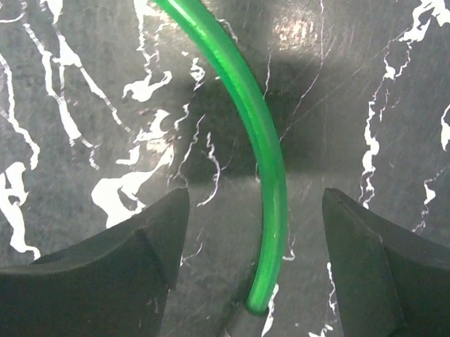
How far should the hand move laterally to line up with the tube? 0.7 inches left to line up with the tube.
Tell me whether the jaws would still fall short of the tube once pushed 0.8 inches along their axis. yes
